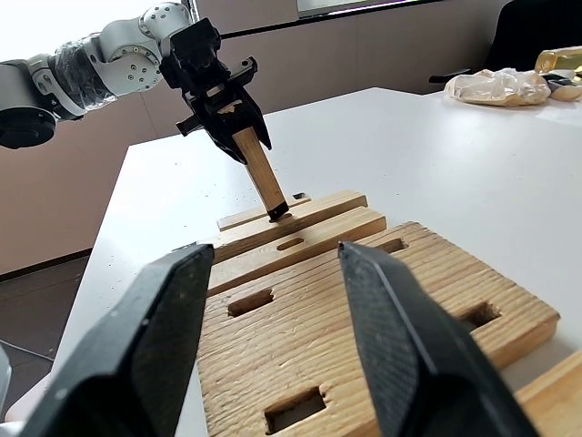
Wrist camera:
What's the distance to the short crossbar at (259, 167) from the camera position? 11.3 in
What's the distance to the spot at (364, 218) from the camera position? 11.2 in
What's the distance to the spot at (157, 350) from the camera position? 2.5 in
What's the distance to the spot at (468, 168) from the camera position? 15.4 in
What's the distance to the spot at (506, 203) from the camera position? 12.4 in
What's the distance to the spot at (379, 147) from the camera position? 19.8 in
